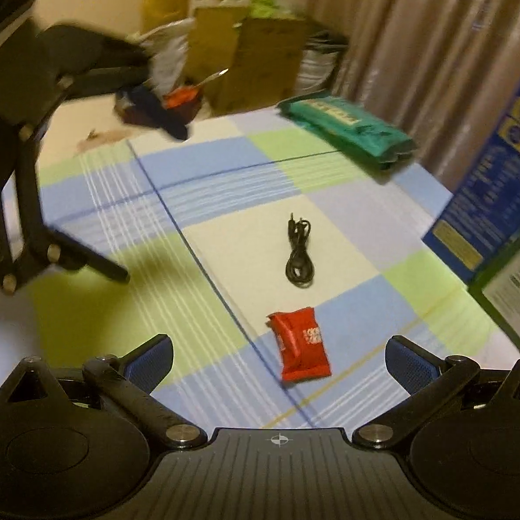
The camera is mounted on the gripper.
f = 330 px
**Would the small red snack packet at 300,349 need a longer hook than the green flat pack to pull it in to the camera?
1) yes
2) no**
2) no

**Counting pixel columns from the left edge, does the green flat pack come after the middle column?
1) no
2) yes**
2) yes

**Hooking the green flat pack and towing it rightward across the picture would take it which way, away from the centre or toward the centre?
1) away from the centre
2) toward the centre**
1) away from the centre

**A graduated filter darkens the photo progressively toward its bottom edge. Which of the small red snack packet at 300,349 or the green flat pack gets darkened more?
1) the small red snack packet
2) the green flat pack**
1) the small red snack packet

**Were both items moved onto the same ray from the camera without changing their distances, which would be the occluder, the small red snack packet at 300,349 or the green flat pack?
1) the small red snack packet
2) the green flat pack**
1) the small red snack packet

